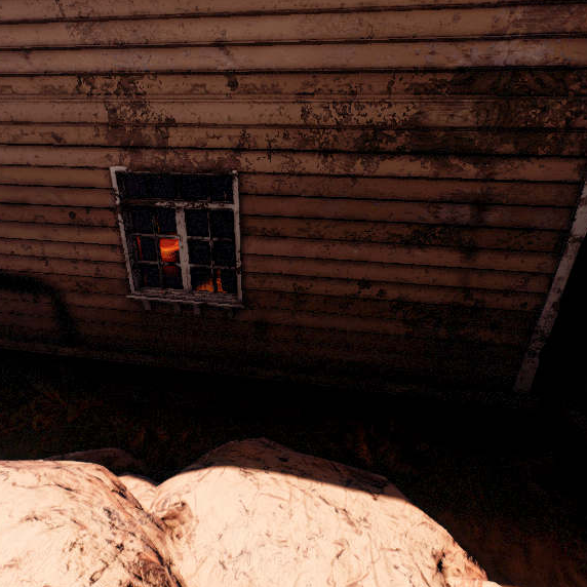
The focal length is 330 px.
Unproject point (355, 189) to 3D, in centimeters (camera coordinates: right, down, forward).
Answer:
(61, -103, 325)

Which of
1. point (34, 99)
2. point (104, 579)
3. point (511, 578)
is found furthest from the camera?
point (34, 99)

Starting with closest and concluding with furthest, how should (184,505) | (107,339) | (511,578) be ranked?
1. (184,505)
2. (511,578)
3. (107,339)

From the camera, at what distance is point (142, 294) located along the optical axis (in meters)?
4.02

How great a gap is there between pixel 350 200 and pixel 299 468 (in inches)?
104

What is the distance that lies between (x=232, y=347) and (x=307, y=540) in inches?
90.6

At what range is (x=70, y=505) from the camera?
6.12ft

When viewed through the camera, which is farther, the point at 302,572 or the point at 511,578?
the point at 511,578

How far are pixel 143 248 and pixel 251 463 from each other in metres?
2.76

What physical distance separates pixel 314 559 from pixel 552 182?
3638 mm

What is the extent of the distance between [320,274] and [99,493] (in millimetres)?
2641

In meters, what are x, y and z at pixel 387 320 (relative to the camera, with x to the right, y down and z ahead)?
(1.07, 0.31, 3.74)

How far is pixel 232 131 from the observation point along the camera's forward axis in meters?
3.22

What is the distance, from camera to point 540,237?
10.5 feet

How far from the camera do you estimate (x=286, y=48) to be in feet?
9.52

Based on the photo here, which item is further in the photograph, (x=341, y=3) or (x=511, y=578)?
(x=511, y=578)

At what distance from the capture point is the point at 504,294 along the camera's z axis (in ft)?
11.3

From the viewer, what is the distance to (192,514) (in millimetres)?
2554

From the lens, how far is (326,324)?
386 cm

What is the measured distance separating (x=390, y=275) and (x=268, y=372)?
6.19 feet

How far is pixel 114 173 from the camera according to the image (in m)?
3.51

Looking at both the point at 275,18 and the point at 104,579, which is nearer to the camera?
the point at 104,579

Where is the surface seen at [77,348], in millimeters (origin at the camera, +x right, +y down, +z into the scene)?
(-2932, 747, 4420)
